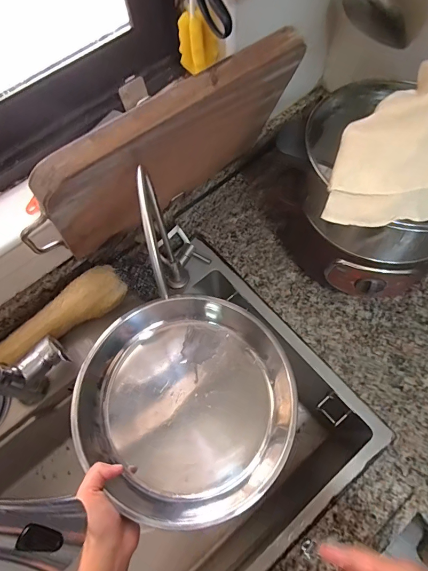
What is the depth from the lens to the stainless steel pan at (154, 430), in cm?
48.3
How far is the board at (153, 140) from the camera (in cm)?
49.0
